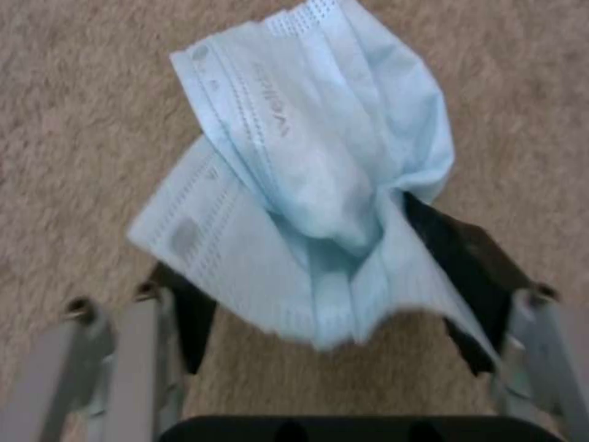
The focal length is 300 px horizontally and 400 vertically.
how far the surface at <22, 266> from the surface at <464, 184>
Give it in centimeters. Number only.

19.1

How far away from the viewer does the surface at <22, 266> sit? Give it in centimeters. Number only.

13.0

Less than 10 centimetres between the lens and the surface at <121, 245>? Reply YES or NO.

NO

